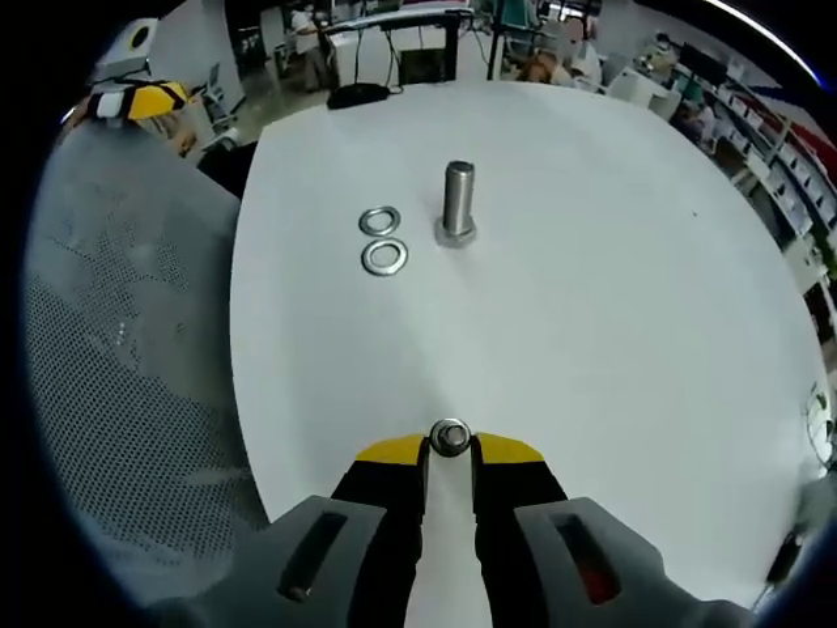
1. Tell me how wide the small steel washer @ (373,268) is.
3.6 cm
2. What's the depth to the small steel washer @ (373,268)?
19.9 cm
